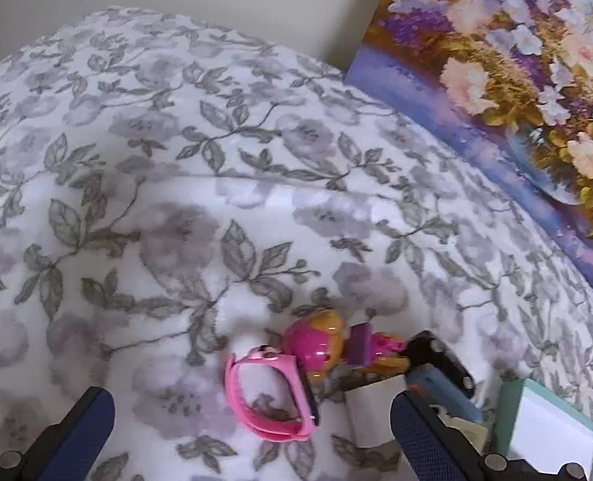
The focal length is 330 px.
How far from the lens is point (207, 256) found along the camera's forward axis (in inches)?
9.54

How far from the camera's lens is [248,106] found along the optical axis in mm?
354

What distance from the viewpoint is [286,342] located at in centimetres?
20.4

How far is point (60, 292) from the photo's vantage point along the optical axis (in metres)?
0.19

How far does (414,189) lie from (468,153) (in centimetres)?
16.0

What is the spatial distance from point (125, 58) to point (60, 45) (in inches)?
6.08

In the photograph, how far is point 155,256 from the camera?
0.23 meters

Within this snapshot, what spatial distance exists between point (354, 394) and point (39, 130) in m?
0.39

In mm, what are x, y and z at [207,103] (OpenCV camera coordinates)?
(-93, -156, 341)

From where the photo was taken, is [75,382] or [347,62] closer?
[75,382]

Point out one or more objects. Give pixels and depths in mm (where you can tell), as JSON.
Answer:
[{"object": "white block", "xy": [374, 414], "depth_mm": 191}, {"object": "flower painting", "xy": [531, 85]}, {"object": "pink watch band", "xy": [271, 401]}]

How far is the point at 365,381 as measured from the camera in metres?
0.23

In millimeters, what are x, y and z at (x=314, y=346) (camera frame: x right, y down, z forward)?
(12, 64, 194)

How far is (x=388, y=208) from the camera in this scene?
310mm

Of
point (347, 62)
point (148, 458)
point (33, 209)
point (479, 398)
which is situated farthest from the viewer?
point (347, 62)

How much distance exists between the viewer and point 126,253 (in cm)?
22.4

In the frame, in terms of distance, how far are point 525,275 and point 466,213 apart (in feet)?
0.36
